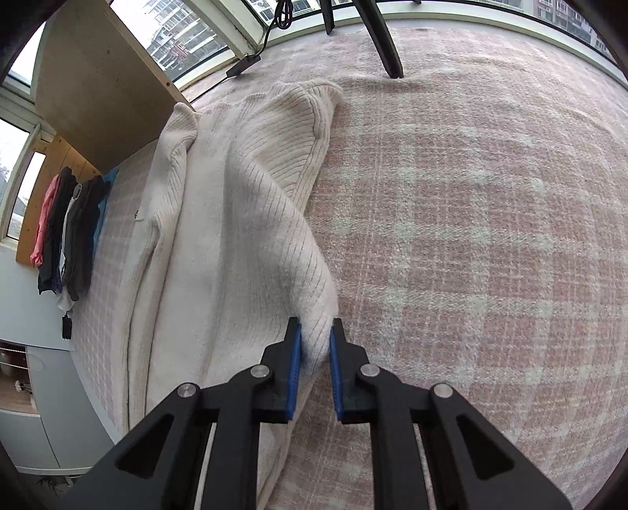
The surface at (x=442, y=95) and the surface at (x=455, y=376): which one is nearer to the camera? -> the surface at (x=455, y=376)
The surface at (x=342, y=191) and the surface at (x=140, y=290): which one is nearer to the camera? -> the surface at (x=342, y=191)
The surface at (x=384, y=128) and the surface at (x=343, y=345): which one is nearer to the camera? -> the surface at (x=343, y=345)
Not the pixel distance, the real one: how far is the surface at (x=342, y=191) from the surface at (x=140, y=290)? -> 22.4 cm
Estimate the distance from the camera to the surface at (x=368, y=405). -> 6.6 cm
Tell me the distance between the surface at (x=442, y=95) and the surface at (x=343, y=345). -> 20.1 cm
